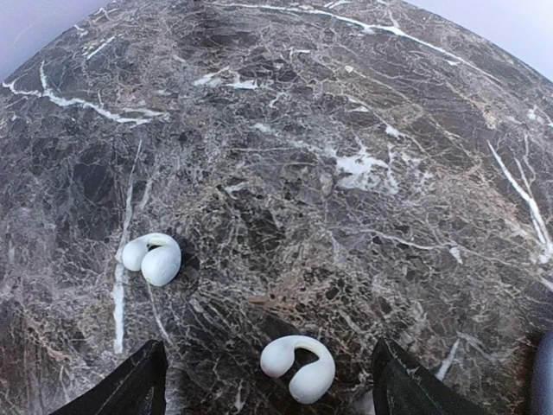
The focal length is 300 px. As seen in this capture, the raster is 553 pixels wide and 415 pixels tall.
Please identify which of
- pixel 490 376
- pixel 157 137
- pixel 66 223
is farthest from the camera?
pixel 157 137

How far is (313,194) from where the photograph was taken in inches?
5.39

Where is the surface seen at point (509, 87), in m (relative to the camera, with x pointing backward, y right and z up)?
(-0.175, 0.200, 0.100)

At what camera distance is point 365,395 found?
0.094 m

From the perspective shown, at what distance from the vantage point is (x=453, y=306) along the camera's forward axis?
0.350 ft

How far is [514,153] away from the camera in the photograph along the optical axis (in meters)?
0.143

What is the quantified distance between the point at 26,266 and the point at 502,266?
0.824ft

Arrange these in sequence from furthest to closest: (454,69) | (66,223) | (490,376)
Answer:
(454,69) > (66,223) > (490,376)

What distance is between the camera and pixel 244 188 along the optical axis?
0.140m

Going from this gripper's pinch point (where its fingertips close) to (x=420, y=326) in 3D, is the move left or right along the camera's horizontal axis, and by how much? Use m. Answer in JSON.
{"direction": "right", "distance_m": 0.062}

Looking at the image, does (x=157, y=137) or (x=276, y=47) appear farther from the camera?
(x=276, y=47)

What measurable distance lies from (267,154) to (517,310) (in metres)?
0.150

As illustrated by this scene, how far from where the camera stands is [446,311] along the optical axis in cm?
10.6

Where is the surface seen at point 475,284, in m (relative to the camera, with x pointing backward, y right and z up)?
(-0.110, 0.095, -0.035)

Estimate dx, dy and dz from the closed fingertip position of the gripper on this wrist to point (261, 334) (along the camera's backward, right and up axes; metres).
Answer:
(-0.015, -0.003, 0.003)

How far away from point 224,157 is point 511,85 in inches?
9.57

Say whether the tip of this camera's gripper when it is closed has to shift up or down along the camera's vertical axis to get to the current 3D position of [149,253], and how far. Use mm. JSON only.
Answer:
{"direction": "up", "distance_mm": 33}

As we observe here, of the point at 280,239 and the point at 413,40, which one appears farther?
the point at 413,40

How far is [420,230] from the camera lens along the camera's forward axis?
4.91 inches

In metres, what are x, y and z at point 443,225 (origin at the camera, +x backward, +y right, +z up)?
(-0.125, 0.084, -0.008)

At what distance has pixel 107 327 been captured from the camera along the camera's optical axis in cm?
11.1

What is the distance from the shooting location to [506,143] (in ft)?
0.483

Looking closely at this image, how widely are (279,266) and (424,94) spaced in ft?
0.485

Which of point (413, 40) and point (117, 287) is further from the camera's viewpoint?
point (413, 40)

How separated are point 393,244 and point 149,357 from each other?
0.349 feet

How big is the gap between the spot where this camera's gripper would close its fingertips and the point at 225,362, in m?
0.021

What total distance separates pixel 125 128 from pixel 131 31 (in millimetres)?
150
